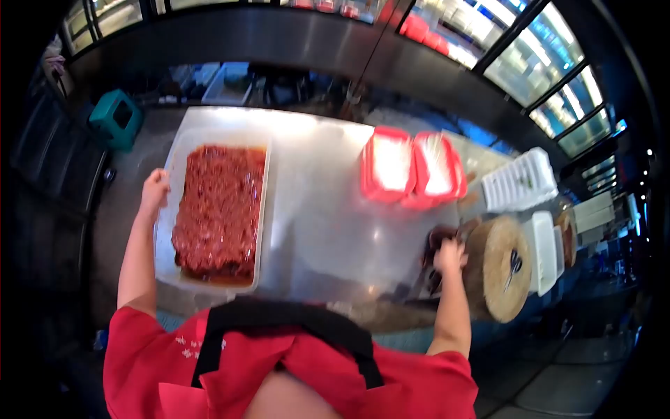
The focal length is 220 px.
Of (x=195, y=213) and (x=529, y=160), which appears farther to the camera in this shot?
(x=529, y=160)

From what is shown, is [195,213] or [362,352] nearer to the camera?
[362,352]

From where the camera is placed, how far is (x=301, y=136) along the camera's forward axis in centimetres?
62.6

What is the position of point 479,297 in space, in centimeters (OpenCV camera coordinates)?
(51.3, 32.2, 58.9)

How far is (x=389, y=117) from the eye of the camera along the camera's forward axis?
1.717 meters

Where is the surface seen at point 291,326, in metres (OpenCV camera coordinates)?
(-0.052, 0.141, 0.223)

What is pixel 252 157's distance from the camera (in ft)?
1.683

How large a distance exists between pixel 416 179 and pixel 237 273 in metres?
0.511

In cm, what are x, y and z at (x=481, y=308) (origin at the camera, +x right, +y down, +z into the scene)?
(54.3, 37.5, 59.7)

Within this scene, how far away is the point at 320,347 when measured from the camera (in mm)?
198

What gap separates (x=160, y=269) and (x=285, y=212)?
350 millimetres

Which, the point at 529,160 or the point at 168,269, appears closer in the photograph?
the point at 168,269

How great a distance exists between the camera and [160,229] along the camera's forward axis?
14.05 inches

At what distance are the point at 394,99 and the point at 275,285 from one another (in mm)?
1675

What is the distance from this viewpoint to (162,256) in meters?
0.351

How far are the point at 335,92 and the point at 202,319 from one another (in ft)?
4.646

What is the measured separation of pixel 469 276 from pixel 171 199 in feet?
2.932

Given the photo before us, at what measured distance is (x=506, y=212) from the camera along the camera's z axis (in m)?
0.821

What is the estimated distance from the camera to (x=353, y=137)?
68.3 cm

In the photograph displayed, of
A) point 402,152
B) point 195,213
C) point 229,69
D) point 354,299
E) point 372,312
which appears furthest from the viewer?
point 229,69

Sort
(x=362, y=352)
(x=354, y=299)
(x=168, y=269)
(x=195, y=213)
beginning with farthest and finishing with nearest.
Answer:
(x=354, y=299) > (x=195, y=213) > (x=168, y=269) > (x=362, y=352)

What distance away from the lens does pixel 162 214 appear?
0.367m

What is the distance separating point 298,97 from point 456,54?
1212 millimetres
